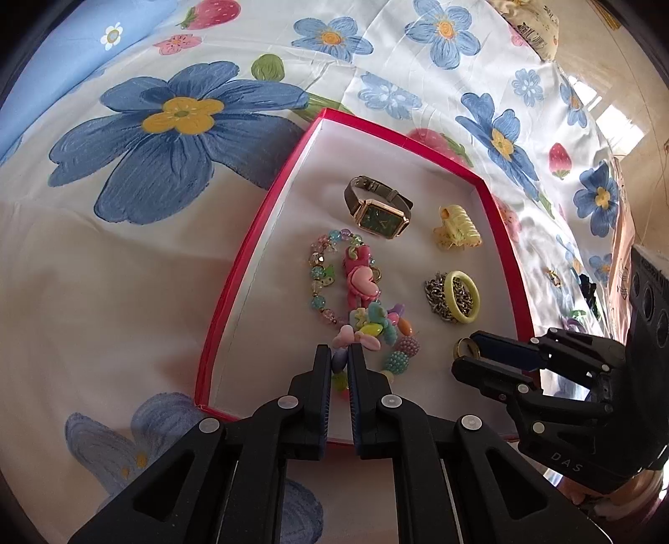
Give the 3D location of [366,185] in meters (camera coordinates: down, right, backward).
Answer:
(-0.087, 0.024, -0.211)

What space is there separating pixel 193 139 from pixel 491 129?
57.8 centimetres

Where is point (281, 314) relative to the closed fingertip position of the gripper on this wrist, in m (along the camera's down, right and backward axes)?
(-0.019, -0.030, -0.004)

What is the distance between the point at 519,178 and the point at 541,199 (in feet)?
0.296

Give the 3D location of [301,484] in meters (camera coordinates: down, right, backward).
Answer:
(0.082, -0.015, -0.083)

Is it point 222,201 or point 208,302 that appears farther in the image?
point 222,201

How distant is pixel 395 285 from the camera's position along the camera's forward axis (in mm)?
171

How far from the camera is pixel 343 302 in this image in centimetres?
14.8

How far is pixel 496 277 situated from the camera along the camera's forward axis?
21.1 centimetres

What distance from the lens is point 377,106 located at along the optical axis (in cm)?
31.6

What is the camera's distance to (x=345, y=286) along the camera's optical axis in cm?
15.4

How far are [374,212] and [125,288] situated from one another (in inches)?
6.53

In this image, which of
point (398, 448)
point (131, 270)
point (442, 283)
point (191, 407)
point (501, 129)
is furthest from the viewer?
point (501, 129)

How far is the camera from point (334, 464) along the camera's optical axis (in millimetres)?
93

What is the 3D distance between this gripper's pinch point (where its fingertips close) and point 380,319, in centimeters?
2.9

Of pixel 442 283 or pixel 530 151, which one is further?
pixel 530 151

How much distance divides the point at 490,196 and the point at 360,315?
0.756ft

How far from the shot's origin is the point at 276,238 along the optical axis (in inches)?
6.18

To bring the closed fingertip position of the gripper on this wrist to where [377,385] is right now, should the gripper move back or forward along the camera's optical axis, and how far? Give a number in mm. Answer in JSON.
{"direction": "back", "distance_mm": 42}

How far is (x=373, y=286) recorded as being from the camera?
5.79 inches

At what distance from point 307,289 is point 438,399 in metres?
0.105

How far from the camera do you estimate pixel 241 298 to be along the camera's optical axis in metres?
0.127

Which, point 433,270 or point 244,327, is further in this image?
point 433,270

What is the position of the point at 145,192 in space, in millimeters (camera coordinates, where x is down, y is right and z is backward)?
(-64, -131, -131)

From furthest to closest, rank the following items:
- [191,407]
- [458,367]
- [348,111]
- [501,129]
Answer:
[501,129], [348,111], [458,367], [191,407]

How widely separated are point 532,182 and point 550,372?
498 millimetres

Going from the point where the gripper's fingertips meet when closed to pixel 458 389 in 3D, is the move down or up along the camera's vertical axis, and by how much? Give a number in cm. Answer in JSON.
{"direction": "down", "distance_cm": 3.3}
